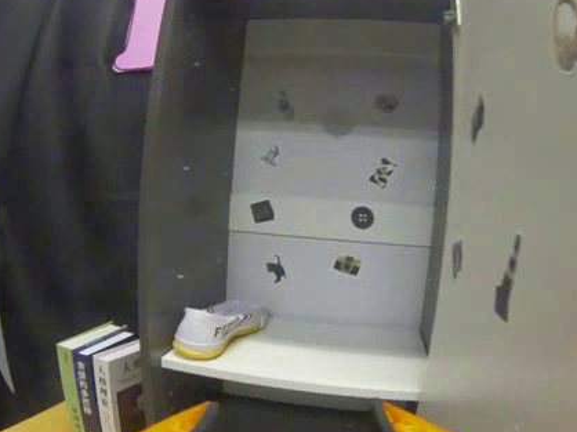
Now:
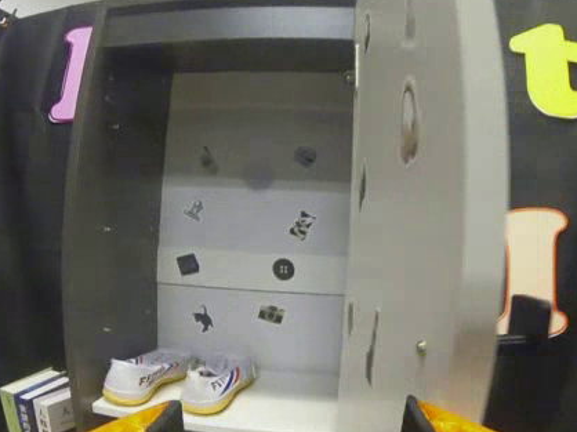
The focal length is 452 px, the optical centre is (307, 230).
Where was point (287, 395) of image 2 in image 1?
[367, 350]
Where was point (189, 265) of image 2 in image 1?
[264, 213]
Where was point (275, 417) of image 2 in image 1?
[354, 373]
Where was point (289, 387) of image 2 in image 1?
[368, 341]
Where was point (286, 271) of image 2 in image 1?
[365, 219]
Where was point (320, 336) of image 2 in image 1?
[401, 288]
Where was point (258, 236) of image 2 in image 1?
[337, 183]
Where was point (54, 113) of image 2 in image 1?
[119, 63]
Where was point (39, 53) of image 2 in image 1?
[99, 8]
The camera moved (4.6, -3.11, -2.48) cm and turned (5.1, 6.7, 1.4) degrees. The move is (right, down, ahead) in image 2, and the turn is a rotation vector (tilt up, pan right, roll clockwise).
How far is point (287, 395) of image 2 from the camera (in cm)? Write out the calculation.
Match in image 1: (367, 350)
Lens distortion: too large to triangulate
Depth by eye ≈ 63.1 cm
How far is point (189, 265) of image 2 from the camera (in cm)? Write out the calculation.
Match in image 1: (264, 213)
Lens distortion: too large to triangulate
Depth by eye ≈ 79.1 cm
